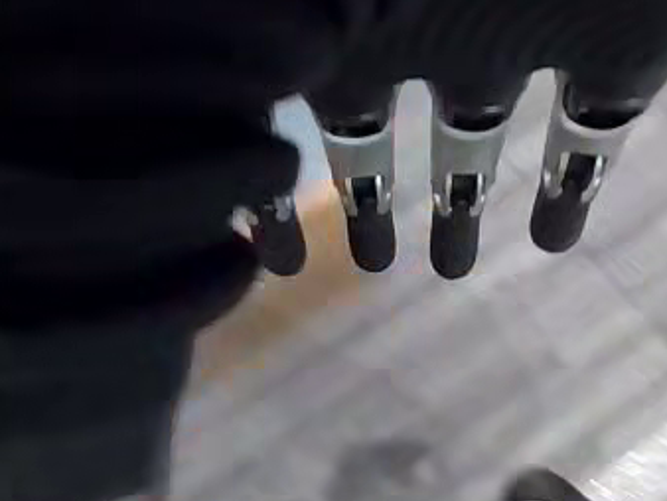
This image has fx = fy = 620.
How far from the camera would you say the surface at column 573, row 148 is? Reply in plain English. 0.130 m.
Tell me which of the surface at column 147, row 454 and the surface at column 257, row 379 is more distant from the lens. Reply in plain English. The farther one is the surface at column 257, row 379.
Give the depth of the surface at column 411, row 223 relative to the camera. Reply in plain English. Close to 0.690 m.
From the camera, how far is the surface at column 431, row 474? Reply in plain English. 0.577 m or so.
